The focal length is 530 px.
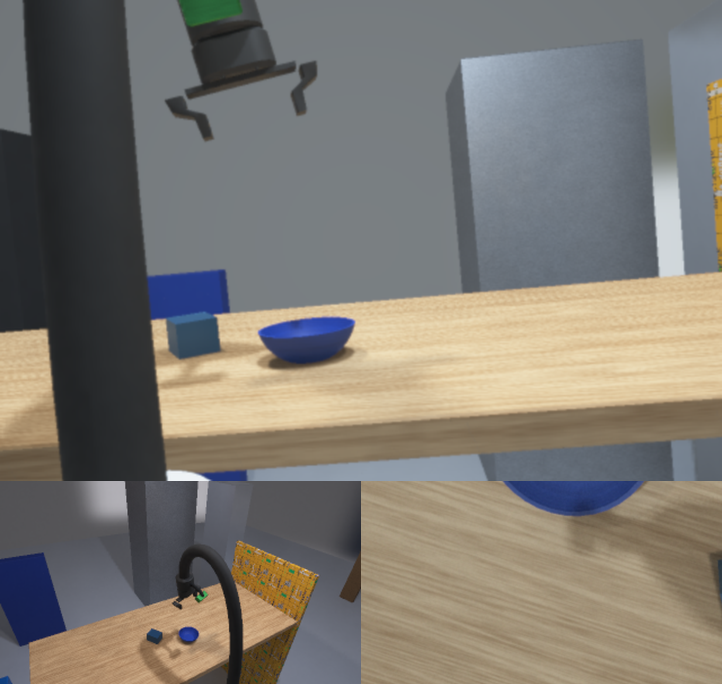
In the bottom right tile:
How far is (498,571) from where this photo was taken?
0.403 meters

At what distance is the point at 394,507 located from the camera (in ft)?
1.291

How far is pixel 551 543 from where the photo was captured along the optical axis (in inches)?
14.86

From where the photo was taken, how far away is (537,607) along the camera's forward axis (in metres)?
0.412

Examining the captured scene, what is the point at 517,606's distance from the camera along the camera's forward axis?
0.417 metres

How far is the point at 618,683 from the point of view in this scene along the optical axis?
435mm

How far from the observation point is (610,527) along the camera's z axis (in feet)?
1.178

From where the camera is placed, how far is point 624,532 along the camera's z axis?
1.177ft

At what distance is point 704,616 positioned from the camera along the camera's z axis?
380 mm
